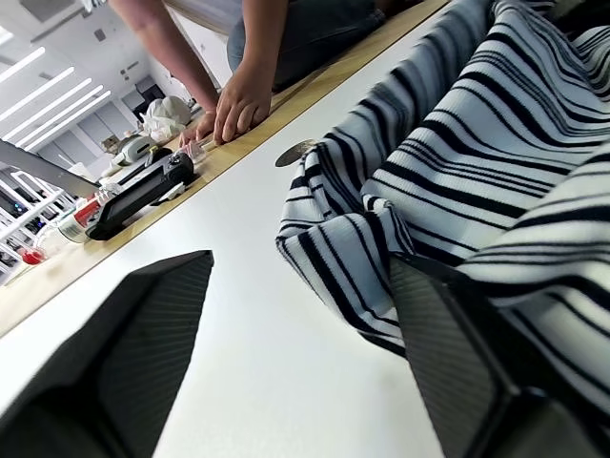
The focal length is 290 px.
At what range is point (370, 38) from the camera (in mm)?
628

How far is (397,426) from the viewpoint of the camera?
0.296ft

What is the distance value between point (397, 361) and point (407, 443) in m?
0.024

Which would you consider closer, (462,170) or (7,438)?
(7,438)

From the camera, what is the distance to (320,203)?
4.81 inches

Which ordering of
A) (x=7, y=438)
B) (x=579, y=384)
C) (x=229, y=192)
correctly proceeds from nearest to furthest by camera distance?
(x=7, y=438), (x=579, y=384), (x=229, y=192)

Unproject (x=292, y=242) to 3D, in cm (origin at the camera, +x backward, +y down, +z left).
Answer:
(-10.1, -0.1, 0.5)

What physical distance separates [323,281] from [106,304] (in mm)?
63

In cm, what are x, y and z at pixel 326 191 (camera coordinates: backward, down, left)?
(-12.7, -2.3, -0.9)

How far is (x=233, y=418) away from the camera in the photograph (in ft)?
0.395

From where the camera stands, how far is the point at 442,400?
0.213ft

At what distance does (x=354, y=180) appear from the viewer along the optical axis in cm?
13.5

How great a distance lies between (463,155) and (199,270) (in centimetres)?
11.9

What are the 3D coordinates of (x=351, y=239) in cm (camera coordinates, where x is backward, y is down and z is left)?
(-9.8, -0.2, -1.6)

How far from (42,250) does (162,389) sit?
67.1cm

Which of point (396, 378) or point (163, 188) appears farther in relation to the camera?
point (163, 188)

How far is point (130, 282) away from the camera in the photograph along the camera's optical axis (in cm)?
6.8

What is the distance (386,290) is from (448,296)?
0.041 meters

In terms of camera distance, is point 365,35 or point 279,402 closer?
point 279,402

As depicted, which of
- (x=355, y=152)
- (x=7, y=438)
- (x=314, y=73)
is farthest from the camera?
(x=314, y=73)

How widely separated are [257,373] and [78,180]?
660 mm

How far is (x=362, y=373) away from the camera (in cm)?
10.6

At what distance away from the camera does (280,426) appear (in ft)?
0.355
